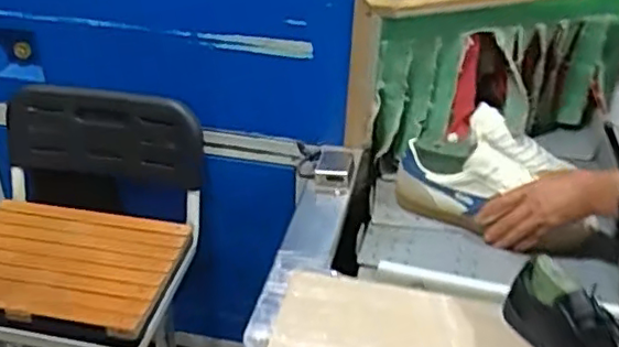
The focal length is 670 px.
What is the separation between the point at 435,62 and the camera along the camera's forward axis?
108.2 cm

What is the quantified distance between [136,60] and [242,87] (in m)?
0.20

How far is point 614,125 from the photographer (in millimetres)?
1236

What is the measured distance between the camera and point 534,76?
120.2 centimetres

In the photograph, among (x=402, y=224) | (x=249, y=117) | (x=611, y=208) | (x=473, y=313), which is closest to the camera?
(x=473, y=313)

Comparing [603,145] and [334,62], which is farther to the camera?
[603,145]

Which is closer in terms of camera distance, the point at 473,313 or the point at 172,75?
the point at 473,313

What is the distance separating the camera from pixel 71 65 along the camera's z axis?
1217 millimetres

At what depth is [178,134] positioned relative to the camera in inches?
47.14

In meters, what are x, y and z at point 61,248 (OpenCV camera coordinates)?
(-0.420, 0.127, 1.123)

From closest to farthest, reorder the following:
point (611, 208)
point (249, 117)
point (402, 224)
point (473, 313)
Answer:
1. point (473, 313)
2. point (611, 208)
3. point (402, 224)
4. point (249, 117)

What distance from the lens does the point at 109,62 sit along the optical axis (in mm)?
1202

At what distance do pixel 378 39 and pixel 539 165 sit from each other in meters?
0.34

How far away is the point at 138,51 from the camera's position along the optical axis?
1165 mm

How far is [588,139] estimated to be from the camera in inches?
50.19

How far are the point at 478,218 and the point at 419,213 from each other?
0.326ft

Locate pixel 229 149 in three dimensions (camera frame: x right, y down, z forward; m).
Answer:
(-0.145, -0.044, 1.207)

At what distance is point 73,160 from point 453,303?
769mm

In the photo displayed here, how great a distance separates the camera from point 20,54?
124.0 cm

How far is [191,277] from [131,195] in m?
0.19

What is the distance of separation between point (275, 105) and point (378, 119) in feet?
0.59

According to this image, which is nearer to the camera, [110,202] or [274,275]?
[274,275]

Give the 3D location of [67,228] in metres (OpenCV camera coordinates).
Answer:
(-0.423, 0.096, 1.164)
